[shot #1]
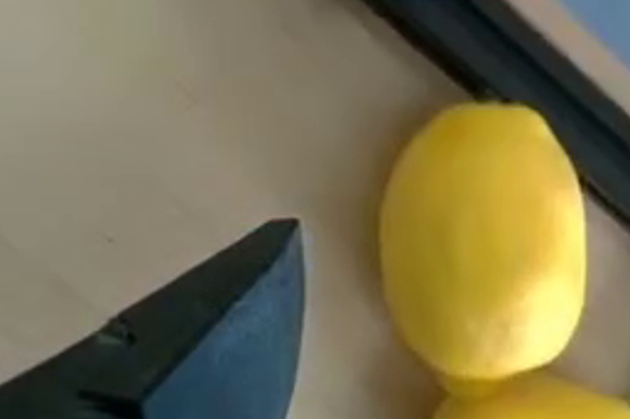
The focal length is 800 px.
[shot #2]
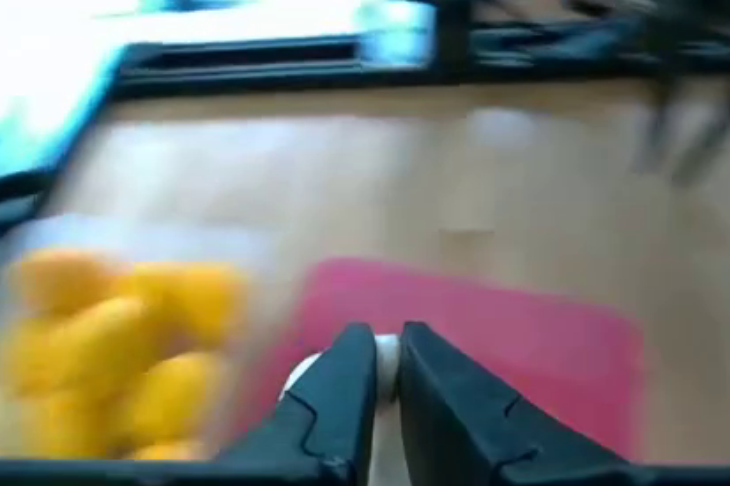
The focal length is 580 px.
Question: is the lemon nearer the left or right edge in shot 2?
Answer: left

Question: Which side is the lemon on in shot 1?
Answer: right

